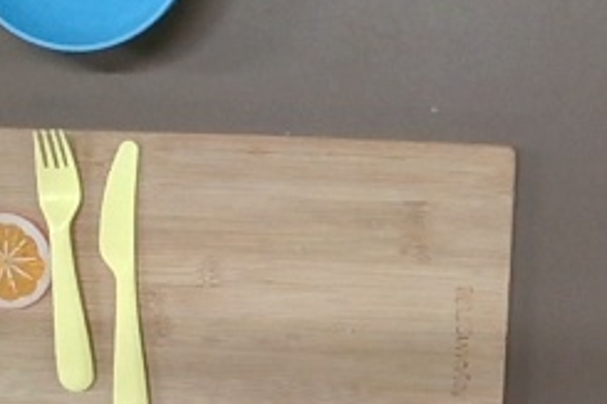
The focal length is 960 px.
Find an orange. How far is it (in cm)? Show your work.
Location: (3, 246)
Edge pixels: (4, 214), (4, 306)
Span in the image = 306 − 214 = 92 px
Physical span ≈ 5.6 cm
Distance from the camera = focal length × physical span / span in the image = 960 × 5.6 / 92 = 58.4 cm
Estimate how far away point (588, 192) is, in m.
0.573
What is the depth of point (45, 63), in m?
0.574
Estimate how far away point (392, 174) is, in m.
0.563
